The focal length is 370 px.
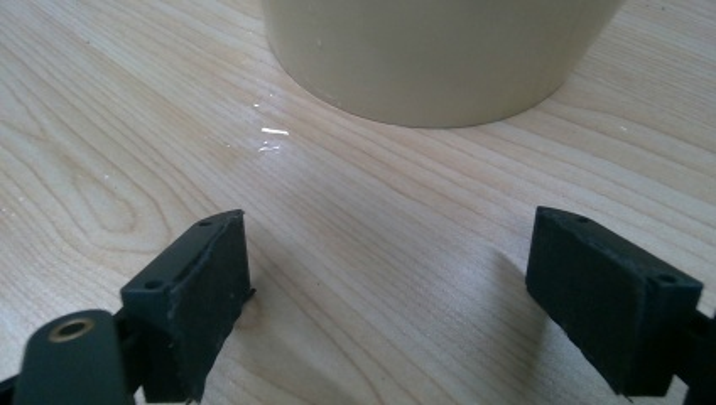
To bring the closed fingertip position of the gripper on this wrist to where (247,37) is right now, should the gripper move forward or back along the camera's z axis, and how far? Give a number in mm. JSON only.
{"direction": "forward", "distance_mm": 41}

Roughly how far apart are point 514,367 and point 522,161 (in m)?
0.065

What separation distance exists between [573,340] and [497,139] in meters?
0.074

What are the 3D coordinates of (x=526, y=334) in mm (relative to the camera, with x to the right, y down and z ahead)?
(44, 35, 95)

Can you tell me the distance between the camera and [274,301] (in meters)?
0.099

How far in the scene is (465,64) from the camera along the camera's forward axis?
0.105 metres

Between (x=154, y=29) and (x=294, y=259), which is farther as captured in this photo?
(x=154, y=29)

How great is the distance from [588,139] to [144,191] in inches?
5.90

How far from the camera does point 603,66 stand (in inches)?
5.70

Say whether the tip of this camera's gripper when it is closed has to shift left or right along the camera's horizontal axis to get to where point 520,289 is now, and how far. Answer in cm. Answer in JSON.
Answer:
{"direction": "right", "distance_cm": 3.6}

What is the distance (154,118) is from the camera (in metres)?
0.131

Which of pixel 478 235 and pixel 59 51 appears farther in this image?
pixel 59 51

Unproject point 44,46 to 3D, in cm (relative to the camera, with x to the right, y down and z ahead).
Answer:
(-12.9, -6.4, 15.1)

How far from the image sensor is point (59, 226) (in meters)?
0.110

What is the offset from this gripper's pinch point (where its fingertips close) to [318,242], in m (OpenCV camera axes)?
(-0.020, 0.005, -0.004)

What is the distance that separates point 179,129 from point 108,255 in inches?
1.91

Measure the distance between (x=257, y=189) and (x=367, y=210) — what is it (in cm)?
3.6

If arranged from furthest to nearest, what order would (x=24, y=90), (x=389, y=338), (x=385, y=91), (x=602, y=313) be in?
1. (x=24, y=90)
2. (x=385, y=91)
3. (x=389, y=338)
4. (x=602, y=313)

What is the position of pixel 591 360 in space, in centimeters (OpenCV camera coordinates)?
(4.4, 2.9, 6.8)

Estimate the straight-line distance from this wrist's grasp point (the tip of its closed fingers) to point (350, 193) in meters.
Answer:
0.015

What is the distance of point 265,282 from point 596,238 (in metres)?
0.080

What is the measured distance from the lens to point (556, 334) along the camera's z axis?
3.75 inches

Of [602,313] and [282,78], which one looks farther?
[282,78]

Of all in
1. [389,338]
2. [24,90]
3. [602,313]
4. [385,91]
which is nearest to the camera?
[602,313]

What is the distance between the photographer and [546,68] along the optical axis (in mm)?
114

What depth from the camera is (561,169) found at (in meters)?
0.121

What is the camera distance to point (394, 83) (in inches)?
4.45
